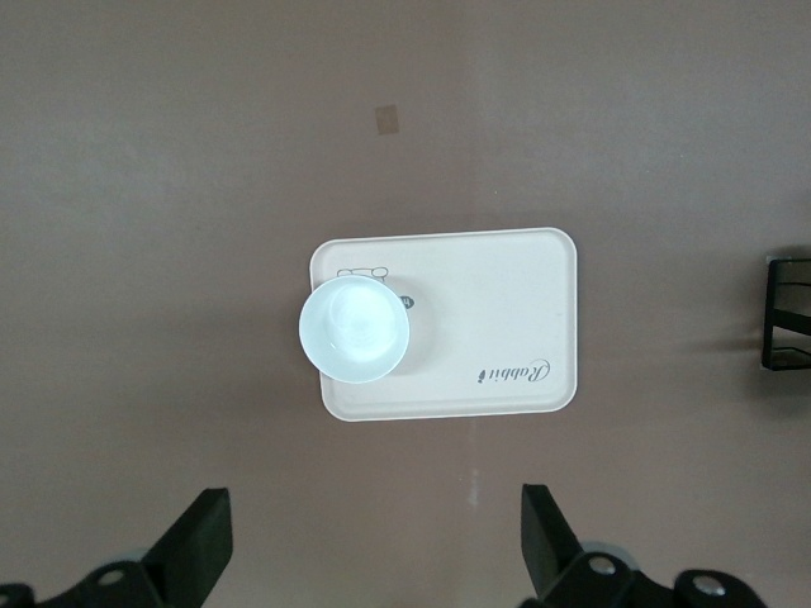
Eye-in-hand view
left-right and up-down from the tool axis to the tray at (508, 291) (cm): right 12.5, up 4.7
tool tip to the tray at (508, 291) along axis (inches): 16.4
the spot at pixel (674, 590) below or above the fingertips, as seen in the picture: below
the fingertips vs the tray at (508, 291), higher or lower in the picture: lower
